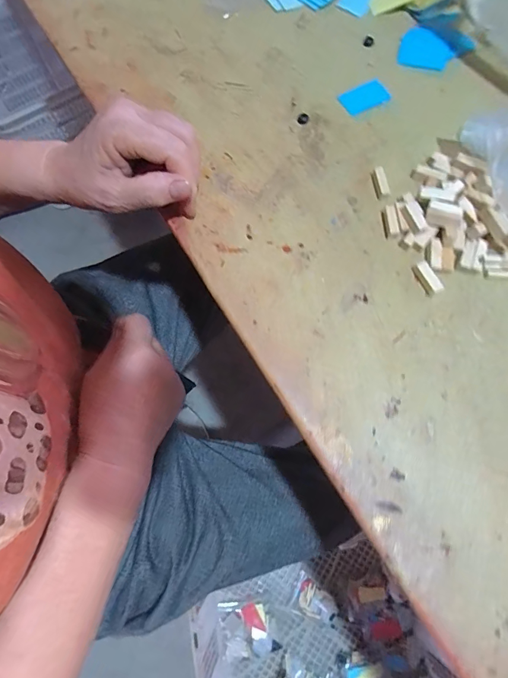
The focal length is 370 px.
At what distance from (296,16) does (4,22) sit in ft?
4.04

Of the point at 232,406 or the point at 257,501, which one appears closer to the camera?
the point at 257,501

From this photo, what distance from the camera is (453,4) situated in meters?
0.38

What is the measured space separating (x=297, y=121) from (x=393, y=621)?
0.96 meters

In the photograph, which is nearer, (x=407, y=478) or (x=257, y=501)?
(x=407, y=478)

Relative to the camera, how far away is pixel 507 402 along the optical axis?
0.25m

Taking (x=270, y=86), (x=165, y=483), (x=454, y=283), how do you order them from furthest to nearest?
1. (x=165, y=483)
2. (x=270, y=86)
3. (x=454, y=283)

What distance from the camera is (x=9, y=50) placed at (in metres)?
1.14

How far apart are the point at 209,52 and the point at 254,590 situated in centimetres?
97.4

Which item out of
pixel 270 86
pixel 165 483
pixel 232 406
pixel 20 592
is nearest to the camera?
pixel 20 592

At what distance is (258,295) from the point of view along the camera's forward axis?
10.74 inches

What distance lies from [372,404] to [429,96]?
295mm

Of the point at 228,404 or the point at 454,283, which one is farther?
the point at 228,404

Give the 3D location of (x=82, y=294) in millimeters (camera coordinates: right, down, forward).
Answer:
(-199, -52, 433)

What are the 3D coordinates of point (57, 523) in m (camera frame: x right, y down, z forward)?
(-0.125, 0.117, 0.238)

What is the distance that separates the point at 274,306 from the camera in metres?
0.27

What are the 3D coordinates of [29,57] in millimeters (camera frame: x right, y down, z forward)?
(-690, -863, 1148)

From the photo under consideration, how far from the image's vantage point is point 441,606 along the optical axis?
0.697 feet

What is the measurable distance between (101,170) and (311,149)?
172 mm

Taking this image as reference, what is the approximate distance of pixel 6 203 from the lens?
324 mm

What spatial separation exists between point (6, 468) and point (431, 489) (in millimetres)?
246

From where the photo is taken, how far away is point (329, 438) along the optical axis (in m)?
0.24

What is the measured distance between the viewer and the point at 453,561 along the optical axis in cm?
22.0
